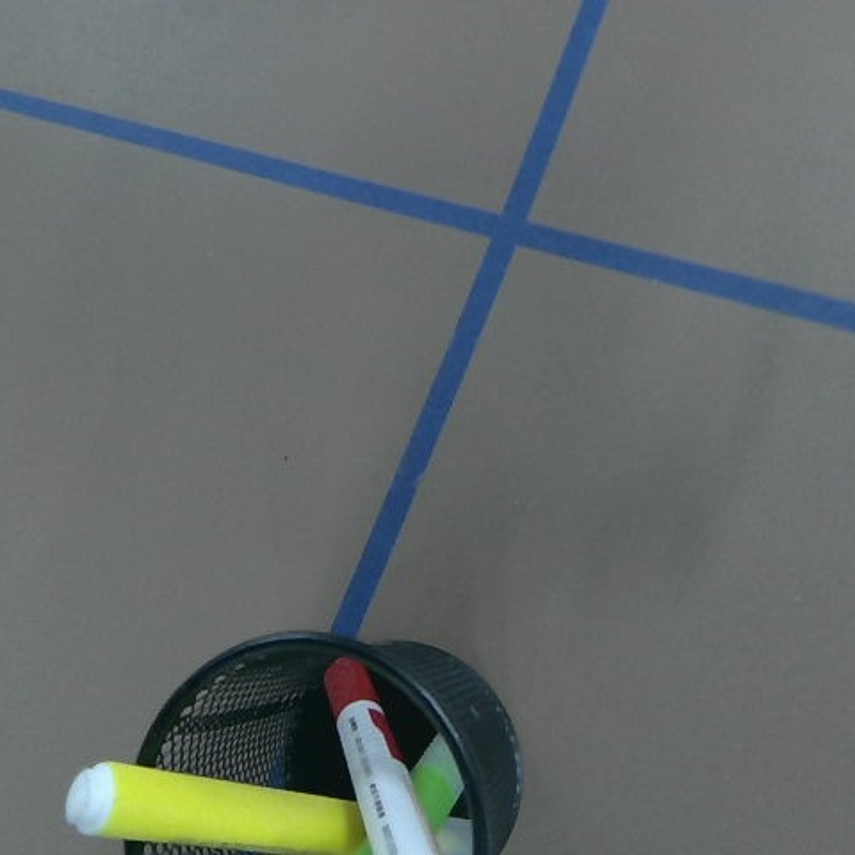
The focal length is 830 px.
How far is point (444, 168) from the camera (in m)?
0.330
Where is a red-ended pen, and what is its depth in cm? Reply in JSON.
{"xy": [394, 820], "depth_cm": 18.7}
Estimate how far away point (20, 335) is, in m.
0.367
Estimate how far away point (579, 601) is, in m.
0.280
